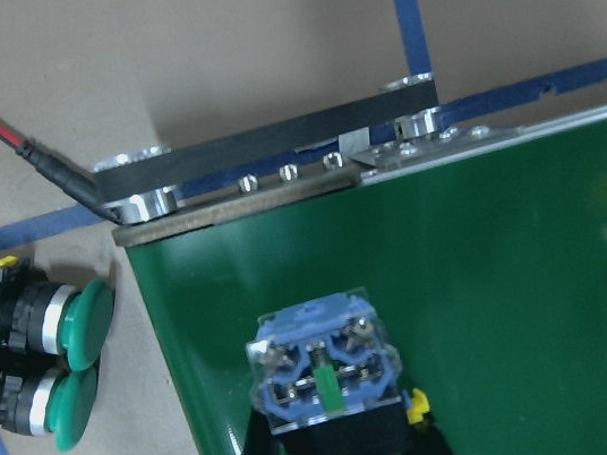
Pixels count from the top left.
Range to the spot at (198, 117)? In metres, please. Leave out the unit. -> 0.227
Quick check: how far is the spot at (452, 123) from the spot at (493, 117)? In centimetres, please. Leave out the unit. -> 1.9
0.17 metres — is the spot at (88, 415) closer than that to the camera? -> No.
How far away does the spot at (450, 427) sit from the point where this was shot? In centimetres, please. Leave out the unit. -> 18.5
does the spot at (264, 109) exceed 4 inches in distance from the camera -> Yes.
